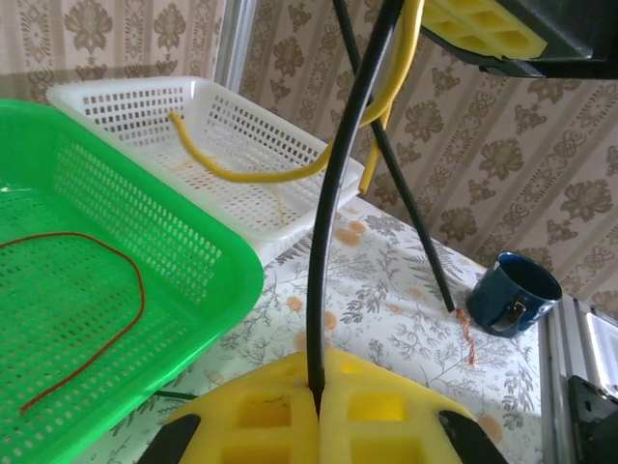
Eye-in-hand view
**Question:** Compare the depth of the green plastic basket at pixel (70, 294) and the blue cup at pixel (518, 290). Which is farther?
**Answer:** blue cup

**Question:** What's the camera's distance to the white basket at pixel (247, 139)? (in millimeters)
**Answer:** 603

